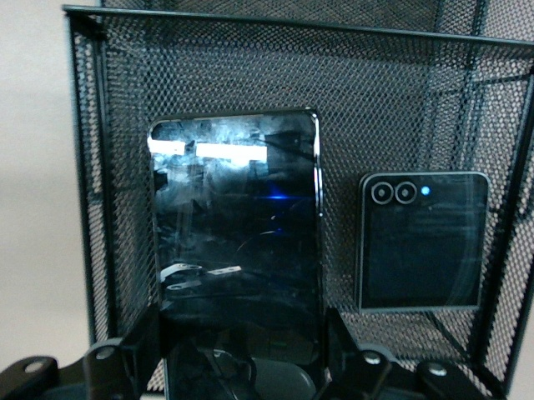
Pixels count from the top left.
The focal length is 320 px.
Compared with the spot now at the image centre, does the small black flip phone at pixel (x=423, y=242) slip out of the picture earlier or later when the camera turns right? Later
Always grabbing the rightmost remaining item in view, which of the small black flip phone at pixel (x=423, y=242) or the long black slab phone at pixel (x=234, y=242) gets picked second? The long black slab phone
